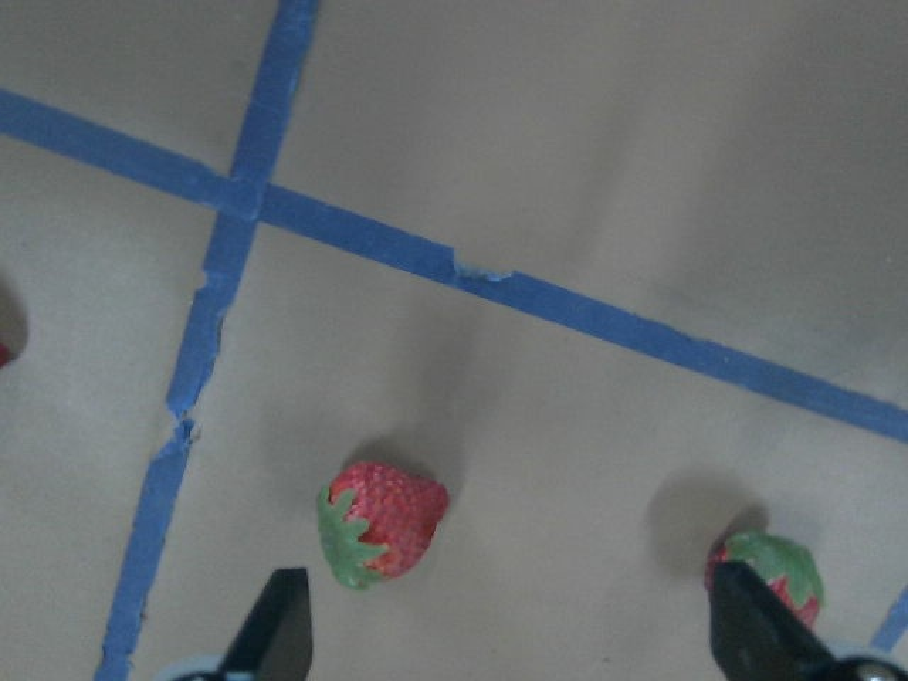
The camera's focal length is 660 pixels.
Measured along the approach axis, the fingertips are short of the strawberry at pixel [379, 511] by 0.7 cm.
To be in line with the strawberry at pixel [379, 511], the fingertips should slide 3.2 cm left.
